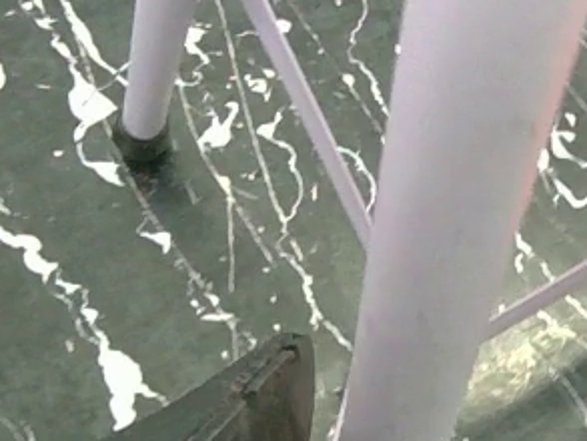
Q1. Report the depth value at pixel (299, 239). I need it in centimetres.
A1. 32.5 cm

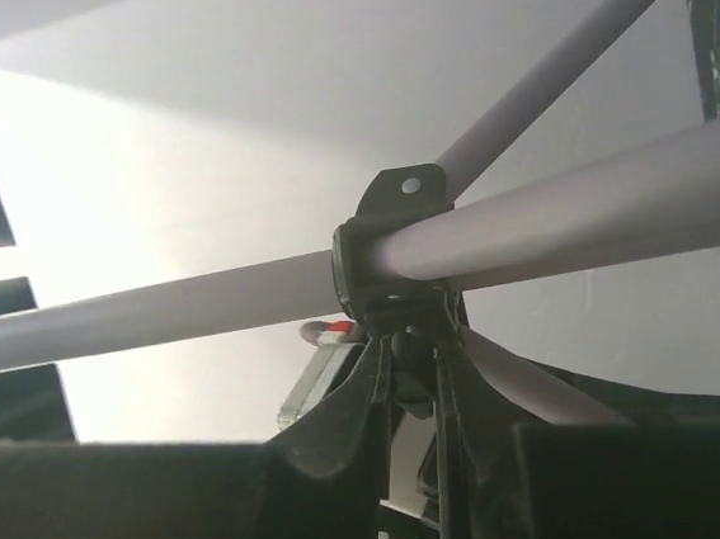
Q2. Report the depth value at pixel (366, 416). I need it in centimetres.
A2. 8.9 cm

